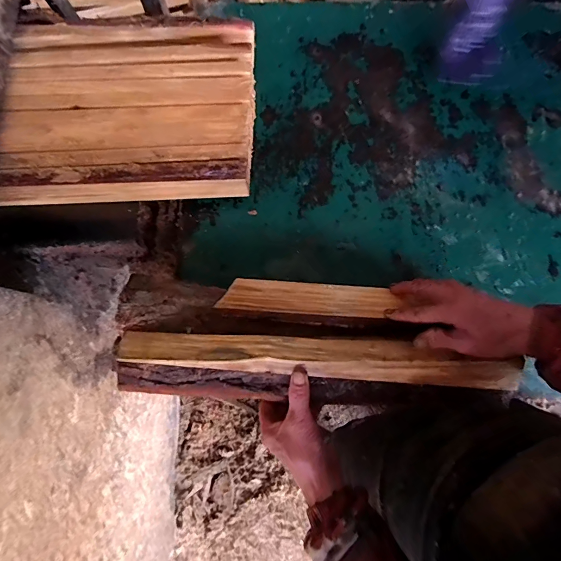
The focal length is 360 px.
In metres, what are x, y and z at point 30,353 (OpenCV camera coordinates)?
(-0.356, 0.104, 0.507)

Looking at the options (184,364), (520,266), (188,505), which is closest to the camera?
(184,364)

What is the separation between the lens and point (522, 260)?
1.720 feet

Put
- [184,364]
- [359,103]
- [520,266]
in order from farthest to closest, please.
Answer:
[359,103] → [520,266] → [184,364]

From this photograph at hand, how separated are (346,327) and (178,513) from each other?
1.01 m

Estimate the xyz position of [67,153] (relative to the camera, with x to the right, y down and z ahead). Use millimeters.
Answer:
(-277, -166, 464)

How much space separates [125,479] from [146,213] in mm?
613

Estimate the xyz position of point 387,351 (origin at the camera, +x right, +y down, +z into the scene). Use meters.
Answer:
(0.128, 0.085, 0.427)

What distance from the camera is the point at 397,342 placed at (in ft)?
1.41

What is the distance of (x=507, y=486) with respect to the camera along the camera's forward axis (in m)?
0.33

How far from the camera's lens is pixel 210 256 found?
536 mm

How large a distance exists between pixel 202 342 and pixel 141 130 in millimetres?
289

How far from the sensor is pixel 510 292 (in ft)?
1.69

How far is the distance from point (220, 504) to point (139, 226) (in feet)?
3.37

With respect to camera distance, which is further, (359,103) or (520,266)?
(359,103)

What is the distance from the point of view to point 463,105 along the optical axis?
22.67 inches

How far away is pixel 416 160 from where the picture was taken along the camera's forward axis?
55.9cm

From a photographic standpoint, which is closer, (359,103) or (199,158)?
(199,158)

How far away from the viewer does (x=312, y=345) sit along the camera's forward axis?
0.43 metres

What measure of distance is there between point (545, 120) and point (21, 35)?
791 mm

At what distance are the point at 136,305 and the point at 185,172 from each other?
0.18 meters

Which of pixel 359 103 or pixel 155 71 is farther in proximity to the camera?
pixel 359 103

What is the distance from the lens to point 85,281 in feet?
1.95
